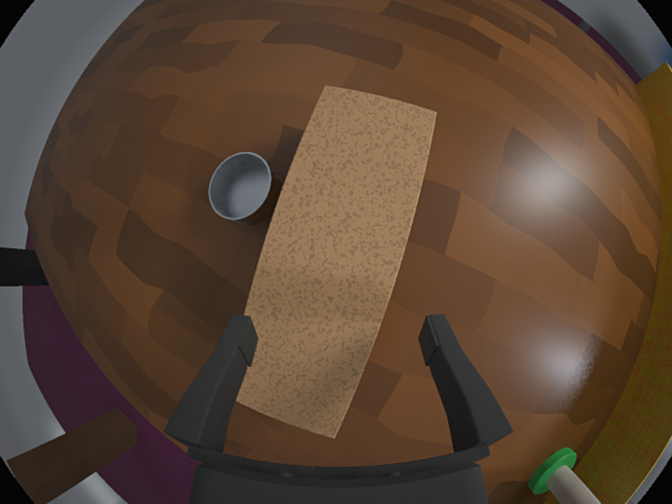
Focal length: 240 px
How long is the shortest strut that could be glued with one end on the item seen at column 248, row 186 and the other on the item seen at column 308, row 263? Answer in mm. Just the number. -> 24
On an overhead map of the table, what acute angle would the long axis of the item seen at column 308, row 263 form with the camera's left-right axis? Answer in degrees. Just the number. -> 72
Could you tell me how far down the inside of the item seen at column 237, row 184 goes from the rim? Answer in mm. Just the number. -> 29
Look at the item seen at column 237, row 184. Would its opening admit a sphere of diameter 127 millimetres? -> Nope
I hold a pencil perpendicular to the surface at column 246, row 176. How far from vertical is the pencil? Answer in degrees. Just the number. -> 0
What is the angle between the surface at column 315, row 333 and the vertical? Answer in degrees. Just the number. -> 90
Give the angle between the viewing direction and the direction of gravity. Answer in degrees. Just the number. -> 6
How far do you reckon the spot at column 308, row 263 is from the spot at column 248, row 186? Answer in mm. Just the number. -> 122
